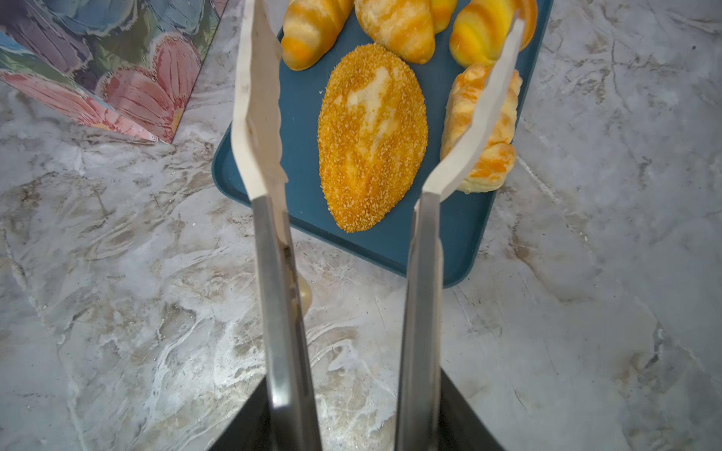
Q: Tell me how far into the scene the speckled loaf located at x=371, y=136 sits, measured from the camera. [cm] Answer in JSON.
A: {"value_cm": 19.9}
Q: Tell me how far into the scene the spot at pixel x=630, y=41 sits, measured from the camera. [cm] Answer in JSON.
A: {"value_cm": 28.6}
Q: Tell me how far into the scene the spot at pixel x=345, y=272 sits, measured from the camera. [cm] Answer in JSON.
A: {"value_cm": 24.2}
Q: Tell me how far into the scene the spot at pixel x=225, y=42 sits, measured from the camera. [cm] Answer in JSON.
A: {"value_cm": 30.1}
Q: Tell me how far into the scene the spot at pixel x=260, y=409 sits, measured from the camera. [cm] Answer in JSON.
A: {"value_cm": 6.7}
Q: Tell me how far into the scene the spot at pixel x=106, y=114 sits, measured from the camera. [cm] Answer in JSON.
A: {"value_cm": 23.8}
